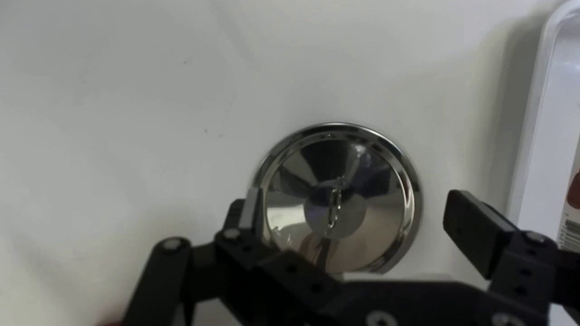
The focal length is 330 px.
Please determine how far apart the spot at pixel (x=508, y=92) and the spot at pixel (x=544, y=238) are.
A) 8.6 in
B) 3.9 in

B)

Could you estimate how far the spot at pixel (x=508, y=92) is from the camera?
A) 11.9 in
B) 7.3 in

B)

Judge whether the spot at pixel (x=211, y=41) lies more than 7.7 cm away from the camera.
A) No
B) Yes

B)

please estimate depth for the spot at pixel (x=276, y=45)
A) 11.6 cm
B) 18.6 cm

B)

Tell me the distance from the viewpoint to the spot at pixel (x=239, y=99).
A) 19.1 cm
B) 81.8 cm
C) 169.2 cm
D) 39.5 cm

A)

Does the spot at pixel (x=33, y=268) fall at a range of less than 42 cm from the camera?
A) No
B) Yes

B)

